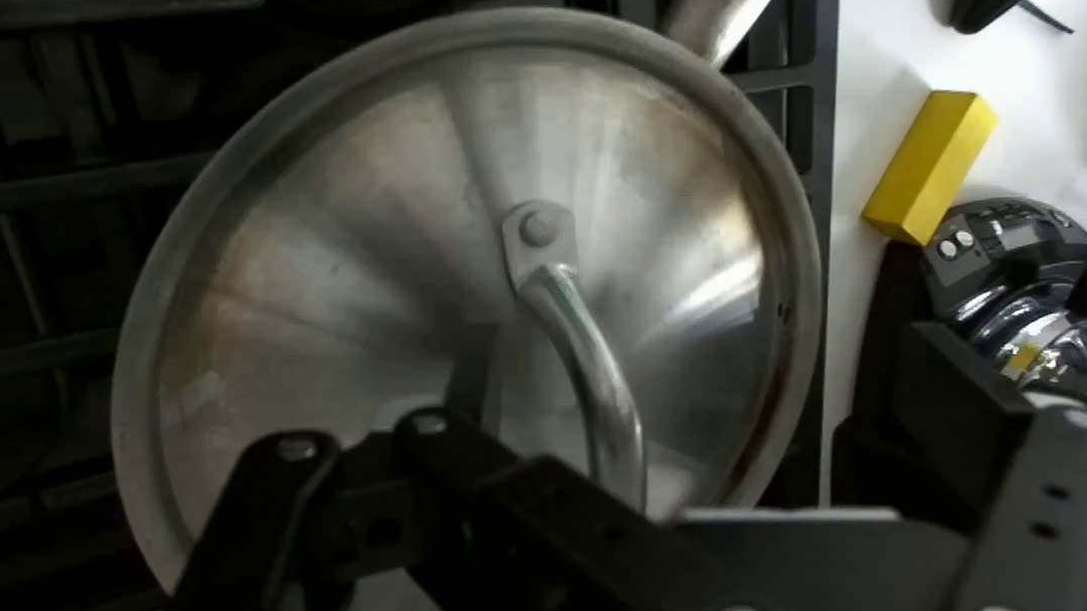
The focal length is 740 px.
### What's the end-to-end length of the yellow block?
about 8.5 centimeters

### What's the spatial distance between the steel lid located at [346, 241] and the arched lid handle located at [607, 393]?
about 6.8 centimeters

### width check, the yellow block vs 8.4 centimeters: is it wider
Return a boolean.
false

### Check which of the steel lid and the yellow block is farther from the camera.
the yellow block

